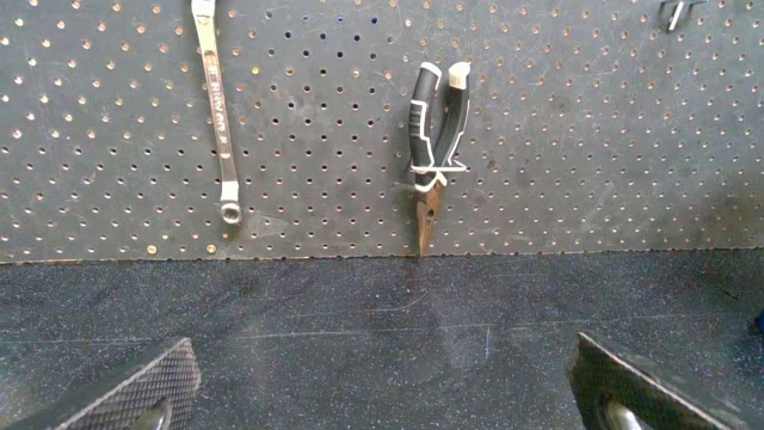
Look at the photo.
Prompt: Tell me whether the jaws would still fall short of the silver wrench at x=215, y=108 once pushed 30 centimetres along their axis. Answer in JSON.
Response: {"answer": false}

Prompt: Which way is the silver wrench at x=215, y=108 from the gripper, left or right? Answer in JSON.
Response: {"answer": "left"}

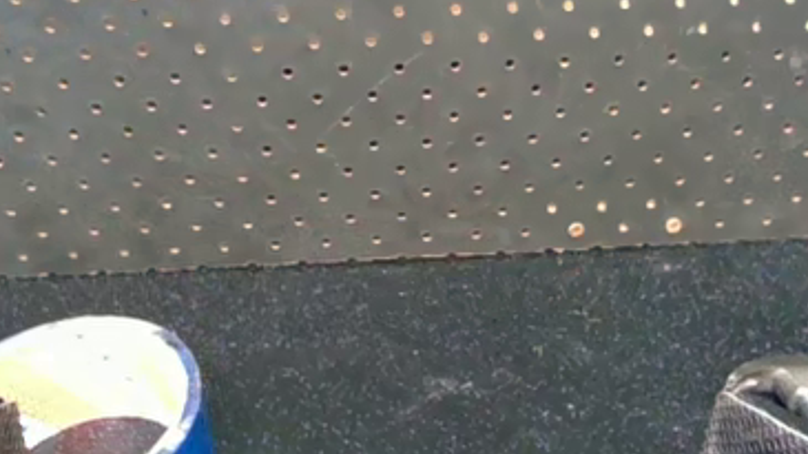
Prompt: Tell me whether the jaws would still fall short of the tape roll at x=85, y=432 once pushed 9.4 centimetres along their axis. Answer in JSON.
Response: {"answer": true}

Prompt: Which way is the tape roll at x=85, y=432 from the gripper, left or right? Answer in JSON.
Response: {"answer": "left"}

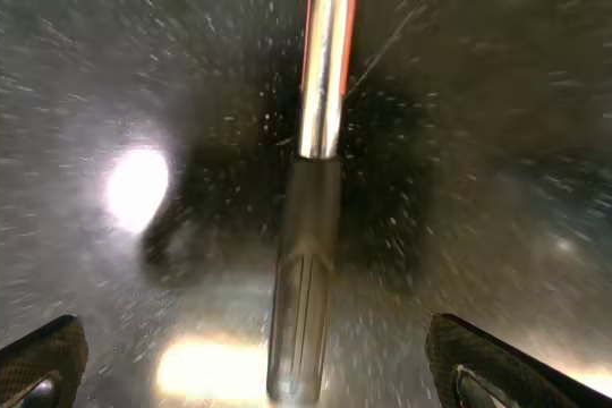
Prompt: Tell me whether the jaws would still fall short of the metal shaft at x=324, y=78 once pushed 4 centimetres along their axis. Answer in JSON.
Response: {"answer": false}

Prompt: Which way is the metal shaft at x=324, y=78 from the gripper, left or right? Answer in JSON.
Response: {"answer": "right"}

